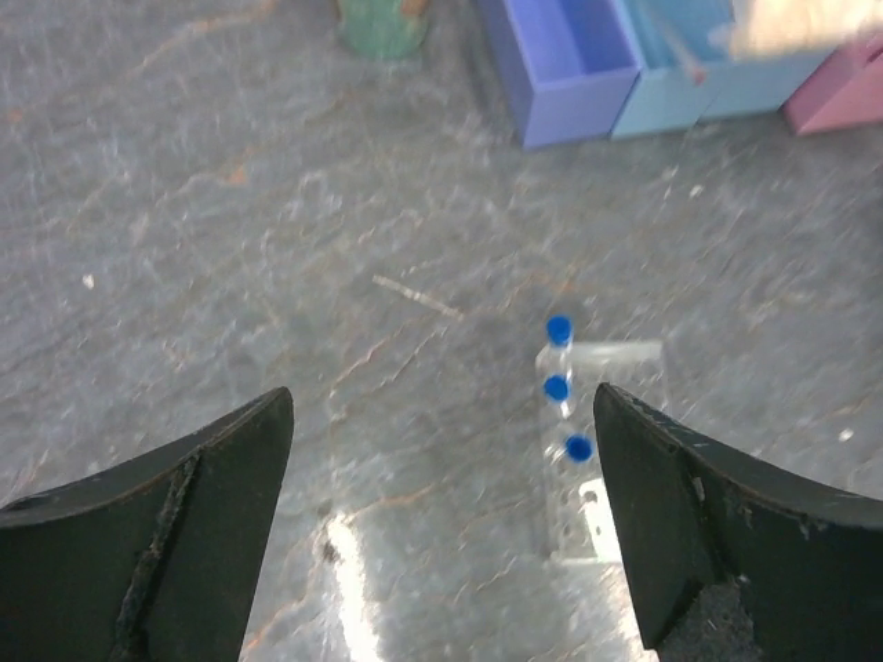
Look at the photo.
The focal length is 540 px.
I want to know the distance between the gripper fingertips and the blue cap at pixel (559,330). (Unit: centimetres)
15.7
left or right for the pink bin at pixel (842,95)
right
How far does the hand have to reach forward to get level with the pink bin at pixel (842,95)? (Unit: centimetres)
30.1
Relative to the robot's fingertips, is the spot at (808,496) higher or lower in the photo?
lower
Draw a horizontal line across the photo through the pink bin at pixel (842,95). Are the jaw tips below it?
yes
